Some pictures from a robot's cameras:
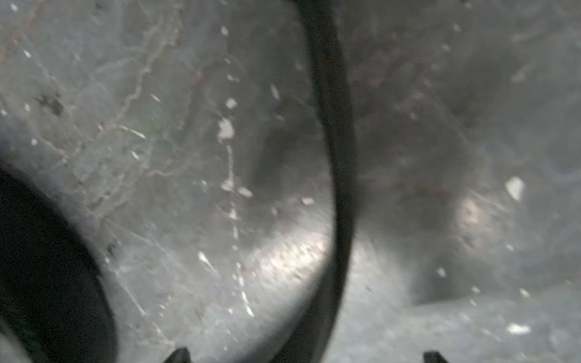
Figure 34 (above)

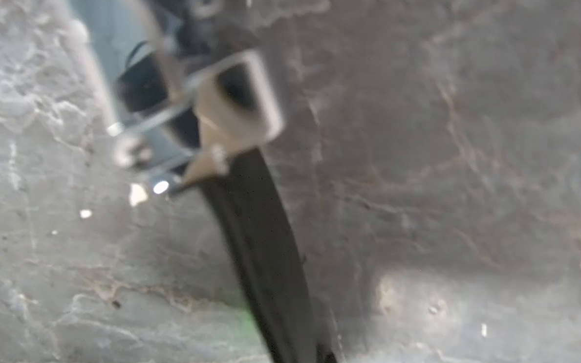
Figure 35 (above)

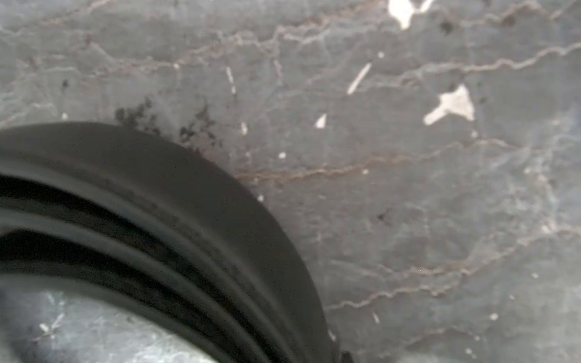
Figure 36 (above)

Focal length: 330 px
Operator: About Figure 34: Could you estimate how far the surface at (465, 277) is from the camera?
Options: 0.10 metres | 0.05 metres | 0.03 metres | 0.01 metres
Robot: 0.10 metres
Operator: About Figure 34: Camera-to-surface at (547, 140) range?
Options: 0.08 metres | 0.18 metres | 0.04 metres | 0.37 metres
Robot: 0.08 metres
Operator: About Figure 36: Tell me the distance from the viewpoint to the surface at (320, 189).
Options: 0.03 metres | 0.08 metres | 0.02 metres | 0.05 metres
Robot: 0.08 metres
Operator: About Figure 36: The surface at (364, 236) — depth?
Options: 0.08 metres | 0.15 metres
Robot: 0.08 metres
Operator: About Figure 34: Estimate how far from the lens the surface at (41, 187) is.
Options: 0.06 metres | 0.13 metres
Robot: 0.13 metres
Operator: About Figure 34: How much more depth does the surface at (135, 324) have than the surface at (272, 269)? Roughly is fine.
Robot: 0.03 metres
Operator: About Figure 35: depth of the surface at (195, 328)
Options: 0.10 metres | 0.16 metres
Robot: 0.10 metres
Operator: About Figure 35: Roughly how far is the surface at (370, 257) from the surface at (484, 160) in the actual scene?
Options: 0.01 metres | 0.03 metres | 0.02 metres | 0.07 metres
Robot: 0.03 metres
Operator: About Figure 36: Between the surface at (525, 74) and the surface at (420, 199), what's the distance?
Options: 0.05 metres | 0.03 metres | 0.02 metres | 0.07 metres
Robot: 0.03 metres
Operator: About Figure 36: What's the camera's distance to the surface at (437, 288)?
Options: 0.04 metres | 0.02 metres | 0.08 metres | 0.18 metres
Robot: 0.08 metres
